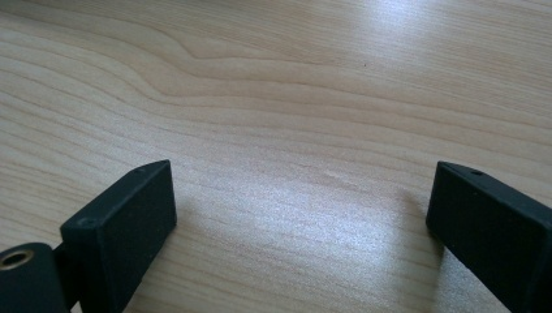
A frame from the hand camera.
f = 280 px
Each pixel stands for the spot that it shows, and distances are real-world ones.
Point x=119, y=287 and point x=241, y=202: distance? 5.3 cm
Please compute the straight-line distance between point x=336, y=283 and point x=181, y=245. 5.6 cm
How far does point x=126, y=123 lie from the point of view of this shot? 13.0 cm
